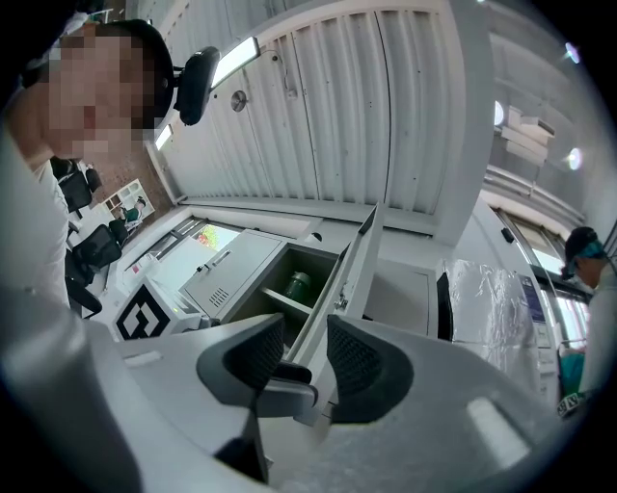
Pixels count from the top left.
(1) How far back from the lens is the spot at pixel 428,302? I need it in cm. Round it. Write numbers in words.
Solution: thirty-two centimetres
(2) Looking at this photo, what's the depth of the spot at pixel 227,257? I need it in cm. Round it. Write numbers in words.
Solution: sixty-two centimetres
(3) What's the z-distance of the spot at pixel 380,252 from the camera? I need it in cm. Round it. Write numbers in words.
Solution: one hundred six centimetres
(4) please estimate depth for the spot at pixel 170,242
I need it in cm. Round it. Write numbers in words.
Solution: two hundred sixty centimetres
(5) What's the range from the camera to the spot at pixel 234,235? I need it in cm. Round it. Write numbers in words.
Solution: two hundred twenty-nine centimetres
(6) From the camera's point of view, which is nearer: the spot at pixel 218,177 or the spot at pixel 354,136?
Solution: the spot at pixel 354,136
